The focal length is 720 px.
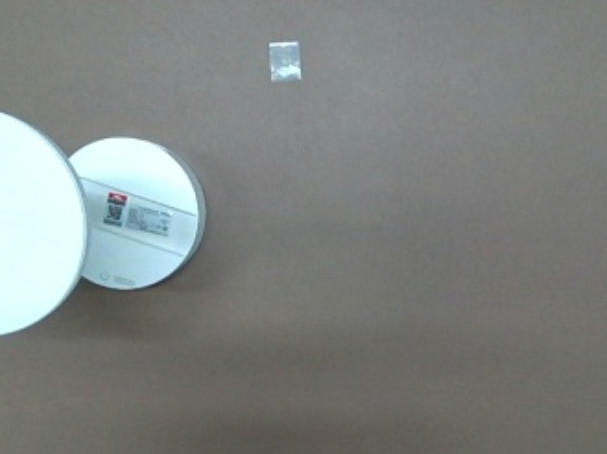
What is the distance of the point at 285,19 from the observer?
0.58 m

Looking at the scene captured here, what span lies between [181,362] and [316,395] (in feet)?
0.38

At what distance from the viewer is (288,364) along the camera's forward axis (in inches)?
23.37

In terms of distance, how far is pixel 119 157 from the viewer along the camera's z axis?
21.79 inches

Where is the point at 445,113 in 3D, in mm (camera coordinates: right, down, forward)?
(114, -90, 580)

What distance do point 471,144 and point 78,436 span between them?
40.9 centimetres

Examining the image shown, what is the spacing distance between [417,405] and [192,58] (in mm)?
339

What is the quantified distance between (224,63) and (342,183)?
0.13 m

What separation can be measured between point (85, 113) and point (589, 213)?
416 millimetres

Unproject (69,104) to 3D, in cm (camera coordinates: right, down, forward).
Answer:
(-18.8, -9.8, 58.4)

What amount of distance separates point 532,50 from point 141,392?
16.71 inches

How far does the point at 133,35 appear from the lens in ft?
1.91

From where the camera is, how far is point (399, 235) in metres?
0.59

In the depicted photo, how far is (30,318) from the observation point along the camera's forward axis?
37.0cm

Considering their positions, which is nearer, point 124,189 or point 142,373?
point 124,189

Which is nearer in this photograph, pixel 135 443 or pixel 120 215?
pixel 120 215

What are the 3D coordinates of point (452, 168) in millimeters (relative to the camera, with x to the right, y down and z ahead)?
(121, -46, 582)

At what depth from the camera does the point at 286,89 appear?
581 millimetres

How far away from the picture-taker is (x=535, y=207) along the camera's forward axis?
58.3 centimetres

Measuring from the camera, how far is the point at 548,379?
1.936 ft

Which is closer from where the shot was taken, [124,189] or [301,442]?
[124,189]
